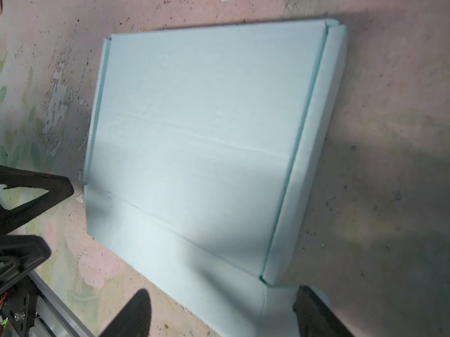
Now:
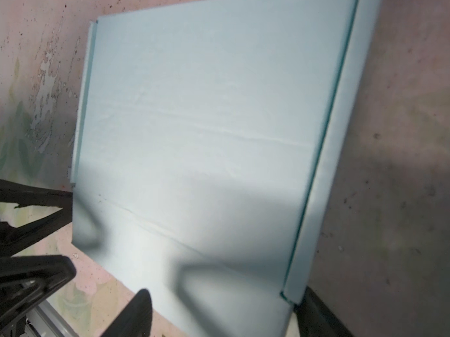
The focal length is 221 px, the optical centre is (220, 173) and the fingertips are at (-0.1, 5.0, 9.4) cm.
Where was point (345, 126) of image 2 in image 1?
[313, 142]
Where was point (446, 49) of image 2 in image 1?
[410, 75]
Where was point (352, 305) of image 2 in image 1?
[333, 295]
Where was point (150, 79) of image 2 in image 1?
[158, 96]
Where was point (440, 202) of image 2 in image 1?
[405, 205]
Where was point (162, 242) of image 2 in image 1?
[164, 233]
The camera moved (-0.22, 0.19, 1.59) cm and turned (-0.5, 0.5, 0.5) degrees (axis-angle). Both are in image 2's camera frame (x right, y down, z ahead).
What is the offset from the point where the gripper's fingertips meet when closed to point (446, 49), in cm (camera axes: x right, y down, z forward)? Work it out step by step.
In image 1: (410, 75)
Lens distortion: small
Corrected for the turn = (410, 75) rotated by (0.5, -0.5, -0.5) degrees = (407, 72)
Shift in x = 407 - 446 = -39 px
Pixels from centre = 407 - 220 = 187 px
Depth = (focal length * move right - pixels from centre * move ahead) / shift = (221 * (-0.22) - 187 * 1.59) / (-39) = (-48.62 - 297.33) / (-39) = -345.95 / (-39) = 8.9 cm
Right of the camera: about 9.1 cm
Down from the camera: about -4.7 cm
From the fingertips = (right, down, depth) - fingertips = (9.1, -4.7, 8.9) - (-0.1, 5.0, 9.4) = (9.2, -9.7, -0.5) cm
Would the fingertips close on that exact spot? no
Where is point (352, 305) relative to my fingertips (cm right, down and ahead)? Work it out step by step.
In image 1: (333, 295)
Lens distortion: small
Corrected for the turn = (333, 295) rotated by (0.5, -0.5, -0.5) degrees = (331, 291)
Shift in x = 331 - 352 = -21 px
Pixels from centre = 331 - 220 = 111 px
Depth = (focal length * move right - pixels from centre * move ahead) / shift = (221 * (-0.22) - 111 * 1.59) / (-21) = (-48.62 - 176.49) / (-21) = -225.11 / (-21) = 10.7 cm
Right of the camera: about 6.4 cm
Down from the camera: about 6.0 cm
From the fingertips = (right, down, depth) - fingertips = (6.4, 6.0, 10.7) - (-0.1, 5.0, 9.4) = (6.5, 1.0, 1.3) cm
Would the fingertips close on that exact spot? no
